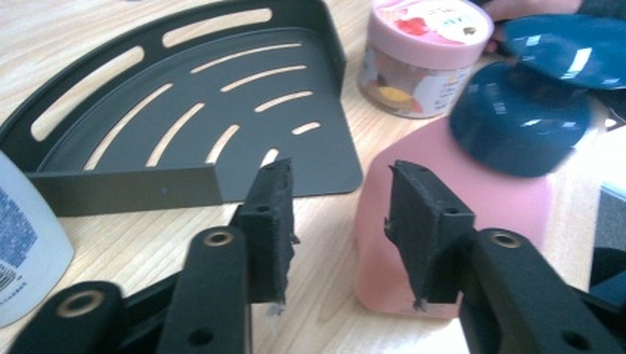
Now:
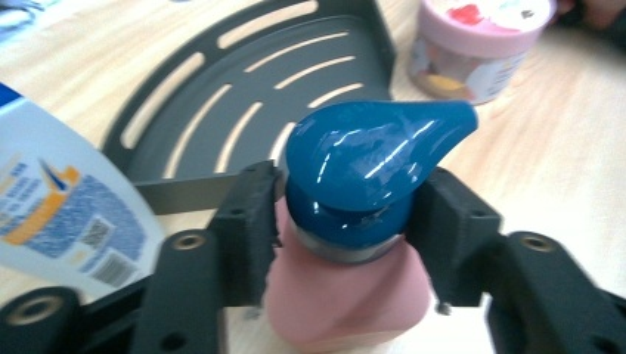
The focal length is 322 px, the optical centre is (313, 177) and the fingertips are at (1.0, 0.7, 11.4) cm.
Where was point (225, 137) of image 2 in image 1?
[160, 136]
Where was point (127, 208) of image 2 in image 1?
[9, 198]
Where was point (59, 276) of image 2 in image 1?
out of view
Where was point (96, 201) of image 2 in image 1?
out of view
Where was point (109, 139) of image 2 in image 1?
[14, 125]
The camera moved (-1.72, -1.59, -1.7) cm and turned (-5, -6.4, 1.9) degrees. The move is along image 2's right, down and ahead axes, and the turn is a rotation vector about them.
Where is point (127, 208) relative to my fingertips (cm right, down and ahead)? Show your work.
Match in image 1: (9, 198)
Lens distortion: small
With the camera's turn undone = (9, 198) rotated by (5, 6.4, -1.9) degrees = (72, 178)
Shift in x = 72 − 127 = -55 px
Pixels from centre = 72 − 313 = -241 px
Depth = (focal length × move right − pixels from centre × move ahead) / shift = (322 × (-1.72) − (-241) × (-1.7)) / (-55) = (-553.84 − 409.7) / (-55) = -963.54 / (-55) = 17.5 cm
Right of the camera = (x − centre x) × depth / focal length = (127 − 313) × 17.5 / 322 = -10.1 cm
Down from the camera = (y − centre y) × depth / focal length = (208 − 177) × 17.5 / 322 = 1.7 cm
Offset = (right, down, depth) − fingertips = (-10.1, 1.7, 17.5) − (1.0, 0.7, 11.4) = (-11.1, 1.0, 6.1) cm
If I closed now, would that point be between the fingertips? no
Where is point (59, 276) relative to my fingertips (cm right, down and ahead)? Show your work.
Match in image 1: out of view, so can't triangulate
Estimated depth ≈ 14.3 cm
Right of the camera ≈ -11.4 cm
Down from the camera ≈ 4.5 cm
Offset = (right, down, depth) − fingertips = (-11.4, 4.5, 14.3) − (1.0, 0.7, 11.4) = (-12.4, 3.8, 2.9) cm
If I closed now, would that point be between the fingertips? no
